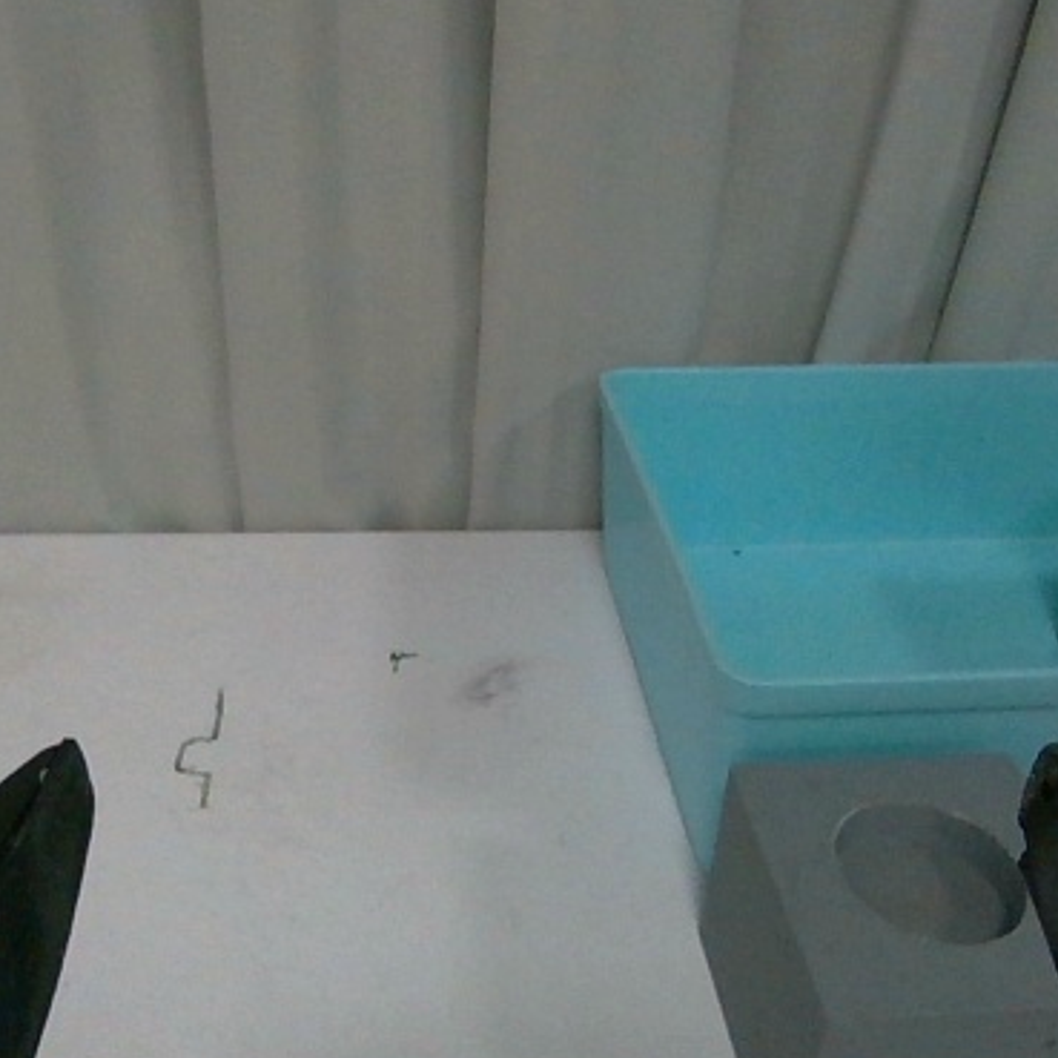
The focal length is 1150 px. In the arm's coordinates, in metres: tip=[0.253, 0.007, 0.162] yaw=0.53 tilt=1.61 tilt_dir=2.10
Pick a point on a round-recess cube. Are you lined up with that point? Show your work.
Round-recess cube: pixel (904, 999)
Going straight down, the gripper lands: below the image
Error right in the image: about 0.113 m
Error up in the image: about 0.114 m
Image right, in the arm's axes = (cos(yaw), sin(yaw)) = (cos(0.53), sin(0.53)) = (0.863, 0.506)
Image up, in the arm's axes = (-sin(yaw), cos(yaw)) = (-0.506, 0.863)
Move = error right * image right + error up * image up = 0.113 * (0.863, 0.506) + 0.114 * (-0.506, 0.863) = (0.040, 0.156) m
Target = tip + move = (0.253, 0.007) + (0.040, 0.156) = (0.293, 0.163) m
Distance to move = sqrt(0.040^2 + 0.156^2) = 0.161 m
Lined up (within 0.02 m)? 0.161 >= 0.02, so no
